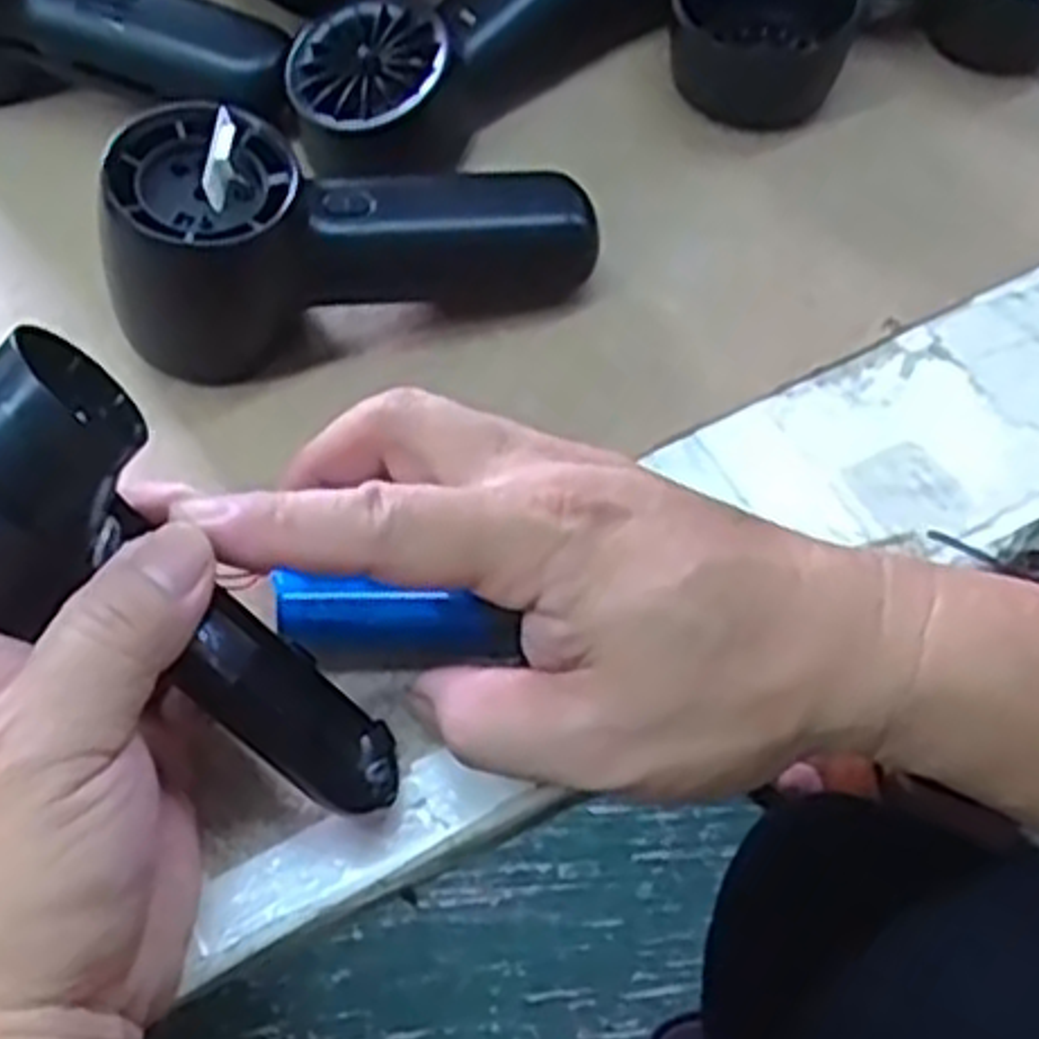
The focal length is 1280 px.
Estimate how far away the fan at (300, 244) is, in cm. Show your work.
Opposite edges: (99, 175), (592, 272)
Physical span ~ 15.5 cm
Apparent span = sqrt((592 - 99)**2 + (272 - 175)**2) = 502 px
Depth = focal length * physical span / apparent span = 1280 * 15.5 / 502 = 39.5 cm
